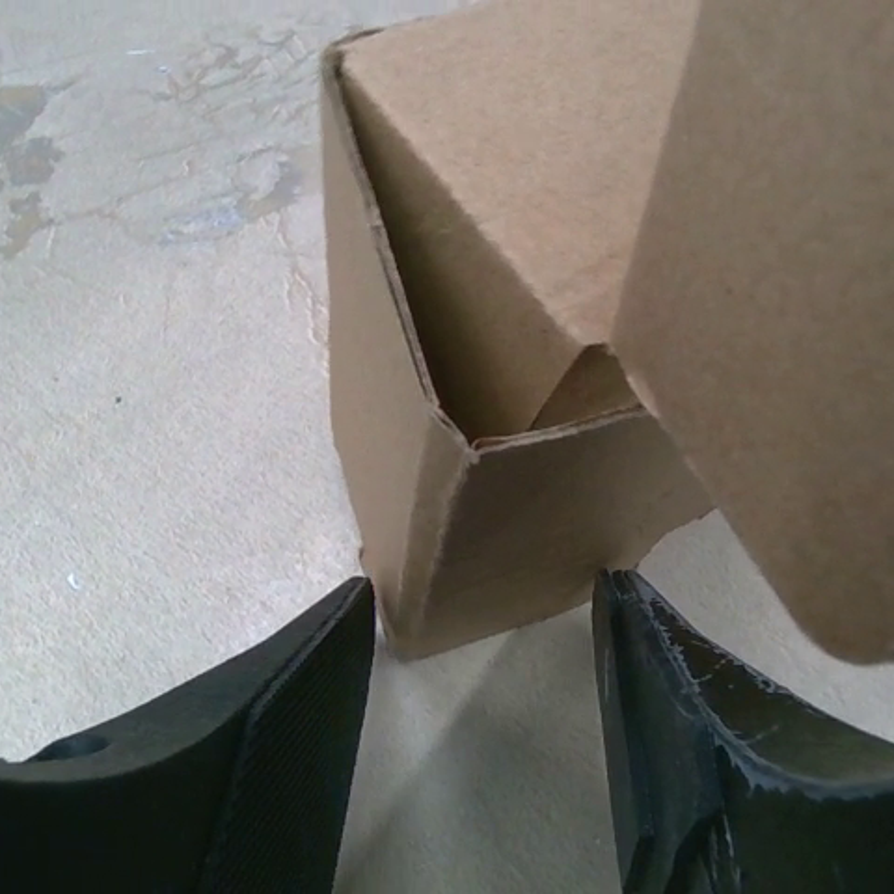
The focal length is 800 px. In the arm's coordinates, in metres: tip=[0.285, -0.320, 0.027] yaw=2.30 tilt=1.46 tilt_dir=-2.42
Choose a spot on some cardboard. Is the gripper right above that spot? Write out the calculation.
Cardboard: at (494, 516)
Going straight down, the gripper lands at: (494, 585)
Error right in the picture ≈ 0.000 m
Error up in the picture ≈ -0.012 m, after correcting for the viewing angle (in raw pixels, the point is above the landing spot)
Picture right, in the arm's axes = (cos(yaw), sin(yaw)) = (cos(2.30), sin(2.30)) = (-0.666, 0.746)
Picture up, in the arm's axes = (-sin(yaw), cos(yaw)) = (-0.746, -0.666)
Move = error right · picture right + error up · picture up = 0.000 · (-0.666, 0.746) + (-0.012) · (-0.746, -0.666) = (0.009, 0.008) m
Target = tip + move = (0.285, -0.320) + (0.009, 0.008) = (0.294, -0.312) m
Length of the move = √(0.009² + 0.008²) = 0.012 m
Lined up (within 0.02 m)? 0.012 < 0.02, so yes
